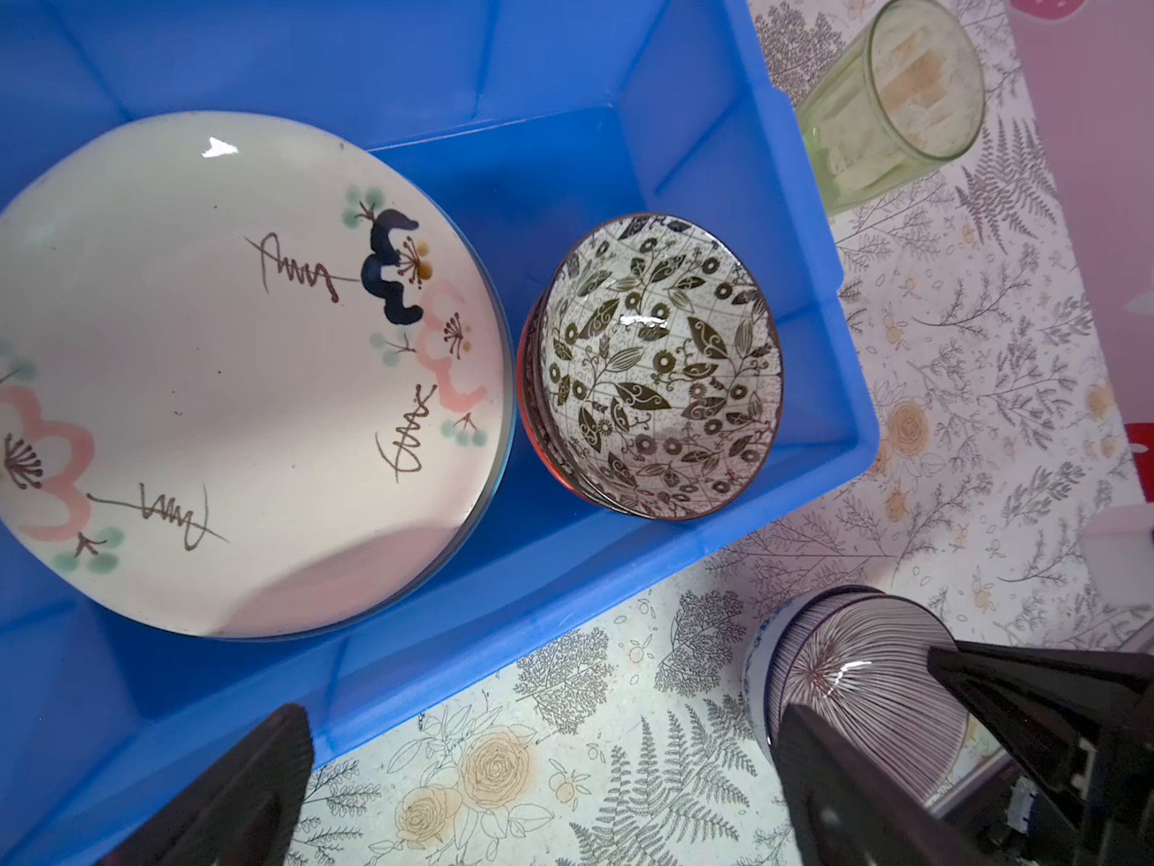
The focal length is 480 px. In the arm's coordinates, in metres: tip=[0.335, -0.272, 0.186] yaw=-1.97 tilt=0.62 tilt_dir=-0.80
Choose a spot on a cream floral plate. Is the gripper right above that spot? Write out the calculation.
Cream floral plate: pixel (233, 377)
Going straight down, the gripper lands at: (479, 628)
Gap right in the picture ≈ -0.099 m
Gap up in the picture ≈ 0.093 m
Picture right, in the arm's axes = (cos(yaw), sin(yaw)) = (cos(-1.97), sin(-1.97)) = (-0.389, -0.921)
Picture up, in the arm's axes = (-sin(yaw), cos(yaw)) = (0.921, -0.389)
Move = gap right × picture right + gap up × picture up = -0.099 × (-0.389, -0.921) + 0.093 × (0.921, -0.389) = (0.124, 0.055) m
Goal = tip + move = (0.335, -0.272) + (0.124, 0.055) = (0.459, -0.217) m
Length of the move = √(0.124² + 0.055²) = 0.136 m
Lined up (within 0.02 m)? 0.136 ≥ 0.02, so no
